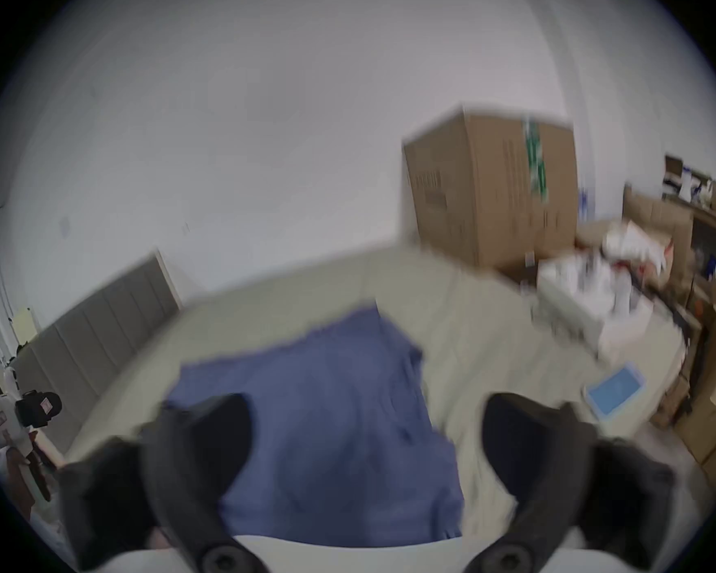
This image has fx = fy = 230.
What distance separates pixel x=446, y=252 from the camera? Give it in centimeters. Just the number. 88.6
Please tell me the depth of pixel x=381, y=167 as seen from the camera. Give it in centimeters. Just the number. 107.5
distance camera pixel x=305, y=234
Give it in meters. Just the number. 1.169
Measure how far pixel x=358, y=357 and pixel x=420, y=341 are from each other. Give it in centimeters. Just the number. 13.6
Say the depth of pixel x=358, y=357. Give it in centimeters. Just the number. 47.1
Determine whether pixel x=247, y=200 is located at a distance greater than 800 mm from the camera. Yes
